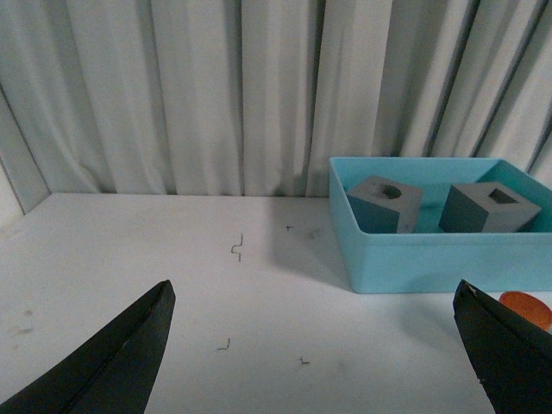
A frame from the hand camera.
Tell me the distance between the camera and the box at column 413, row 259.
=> roughly 422 mm
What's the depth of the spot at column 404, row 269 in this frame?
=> roughly 433 mm
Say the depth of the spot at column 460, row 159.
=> roughly 605 mm
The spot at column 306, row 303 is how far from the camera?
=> roughly 450 mm
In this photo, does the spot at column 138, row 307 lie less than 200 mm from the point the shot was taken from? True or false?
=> true
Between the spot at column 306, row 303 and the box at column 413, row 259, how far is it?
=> roughly 146 mm
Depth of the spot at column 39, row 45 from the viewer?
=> roughly 525 mm
